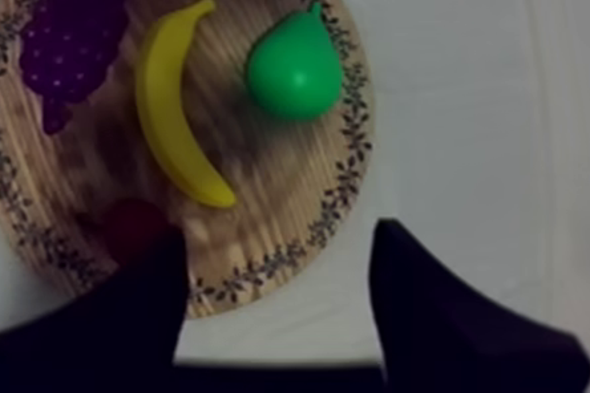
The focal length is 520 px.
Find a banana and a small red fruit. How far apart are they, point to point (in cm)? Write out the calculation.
Banana: pixel (173, 106), depth ≈ 32.7 cm
Small red fruit: pixel (132, 226), depth ≈ 31.5 cm
Gap across the image ≈ 8.1 cm
Depth gap = 32.7 - 31.5 = 1.2 cm
Straight-line distance = sqrt(gap across the image^2 + depth gap^2) = sqrt(8.1^2 + 1.2^2) = 8.2 cm
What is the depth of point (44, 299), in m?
0.33
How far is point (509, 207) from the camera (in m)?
0.47
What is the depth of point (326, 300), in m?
0.41
